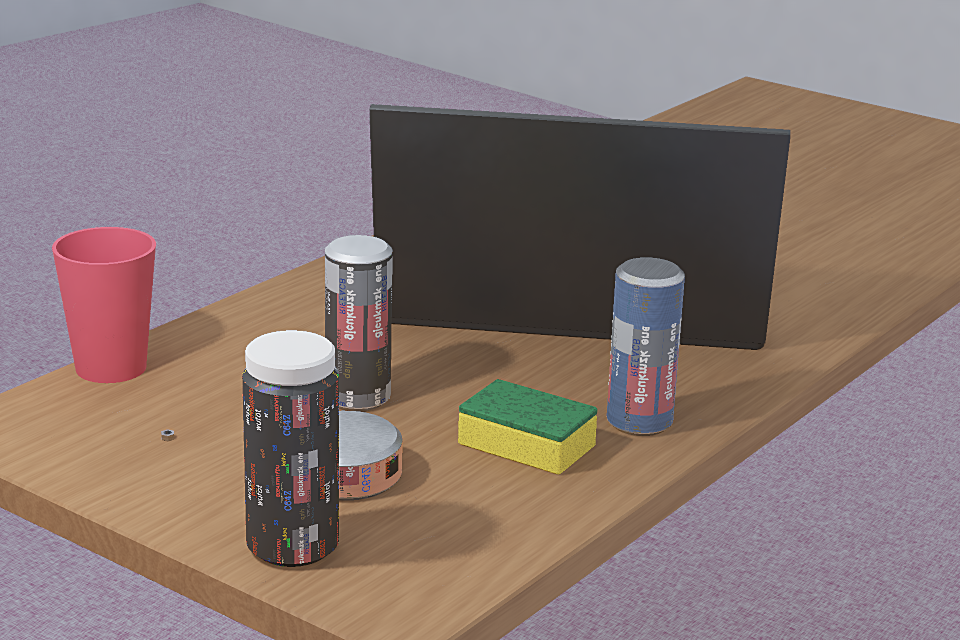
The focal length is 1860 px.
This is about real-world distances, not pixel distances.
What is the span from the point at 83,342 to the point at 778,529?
138.8cm

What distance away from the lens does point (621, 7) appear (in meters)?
4.279

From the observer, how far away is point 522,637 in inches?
93.69

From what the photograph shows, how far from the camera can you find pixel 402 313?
1.646m

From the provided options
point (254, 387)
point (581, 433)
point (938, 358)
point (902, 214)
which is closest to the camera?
point (254, 387)

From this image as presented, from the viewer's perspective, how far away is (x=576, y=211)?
61.51 inches

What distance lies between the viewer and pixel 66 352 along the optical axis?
311.9cm

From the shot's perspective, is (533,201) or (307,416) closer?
(307,416)

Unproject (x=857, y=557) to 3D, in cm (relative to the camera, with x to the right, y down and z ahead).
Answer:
(52.4, 33.0, 258.6)

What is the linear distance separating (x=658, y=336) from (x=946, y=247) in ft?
1.817

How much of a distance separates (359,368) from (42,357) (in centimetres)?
174.0

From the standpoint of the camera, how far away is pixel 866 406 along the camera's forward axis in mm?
3022

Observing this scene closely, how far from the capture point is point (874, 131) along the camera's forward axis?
2211mm

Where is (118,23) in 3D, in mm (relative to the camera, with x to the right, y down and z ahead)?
(-977, -801, 5034)

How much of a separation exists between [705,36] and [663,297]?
2.818m

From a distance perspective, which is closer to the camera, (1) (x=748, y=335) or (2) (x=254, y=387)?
(2) (x=254, y=387)

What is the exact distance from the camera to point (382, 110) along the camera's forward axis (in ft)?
5.004
